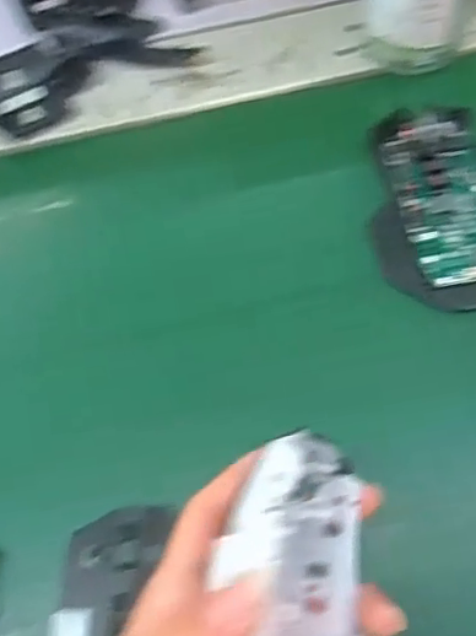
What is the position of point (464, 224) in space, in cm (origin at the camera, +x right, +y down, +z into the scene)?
(12.0, -4.9, 37.4)

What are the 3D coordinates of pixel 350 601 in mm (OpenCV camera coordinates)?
(43, 107, 262)

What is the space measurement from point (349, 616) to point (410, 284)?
17.9 cm

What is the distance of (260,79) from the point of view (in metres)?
0.42

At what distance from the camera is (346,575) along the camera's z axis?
26.5cm

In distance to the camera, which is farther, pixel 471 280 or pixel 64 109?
pixel 64 109

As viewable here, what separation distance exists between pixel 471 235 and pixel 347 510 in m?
0.17

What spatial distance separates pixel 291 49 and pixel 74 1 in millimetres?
128

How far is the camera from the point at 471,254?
1.202 ft

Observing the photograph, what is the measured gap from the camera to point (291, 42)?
0.43 metres

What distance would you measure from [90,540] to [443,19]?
1.013 ft

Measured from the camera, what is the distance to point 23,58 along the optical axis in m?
0.43

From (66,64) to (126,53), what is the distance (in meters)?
0.03

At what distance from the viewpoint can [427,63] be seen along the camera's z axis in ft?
1.38

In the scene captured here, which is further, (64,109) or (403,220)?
(64,109)

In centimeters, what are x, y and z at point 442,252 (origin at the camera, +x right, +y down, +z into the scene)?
(10.7, -3.3, 36.8)

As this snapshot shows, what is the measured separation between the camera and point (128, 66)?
42.8cm

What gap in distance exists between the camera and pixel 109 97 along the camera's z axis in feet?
1.38

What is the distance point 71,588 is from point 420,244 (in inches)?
9.17

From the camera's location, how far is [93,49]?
1.420 ft
